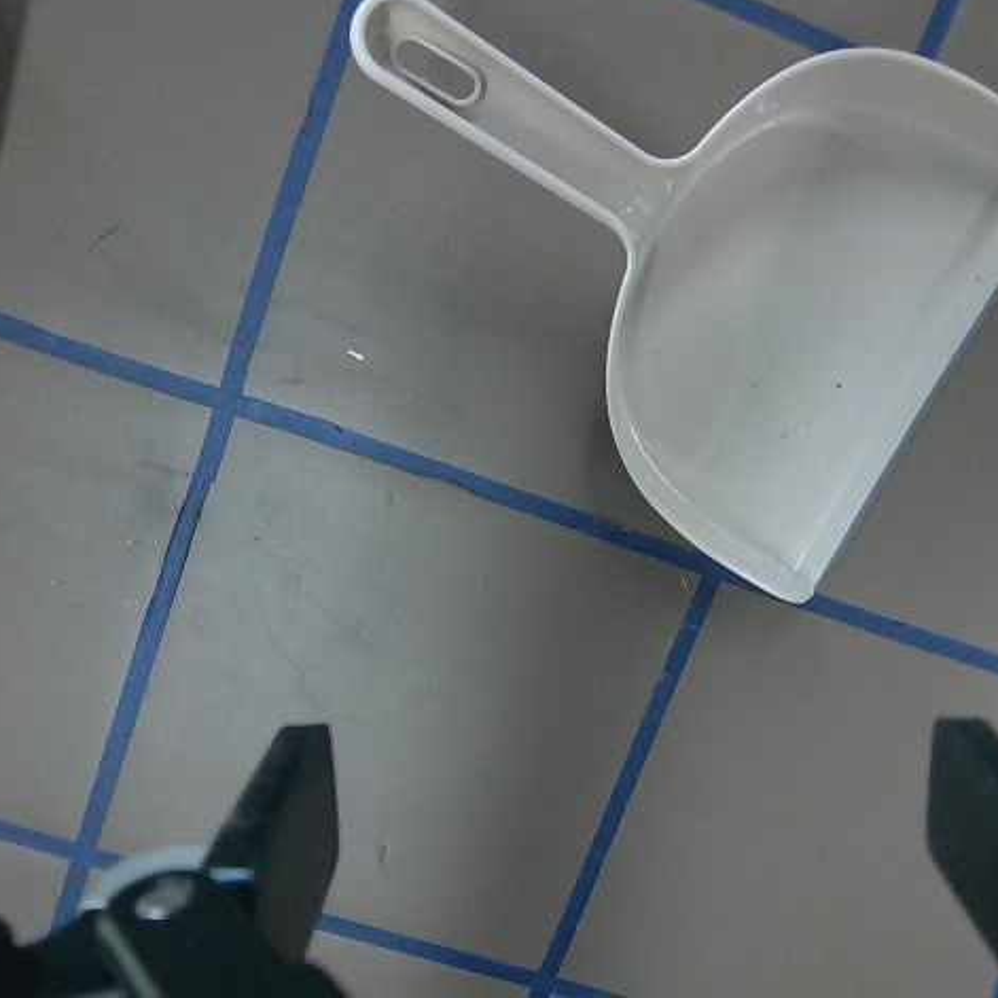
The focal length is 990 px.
Aligning the claw with the dustpan handle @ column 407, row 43 in the gripper frame takes 0.073 metres to the left and 0.156 metres up.
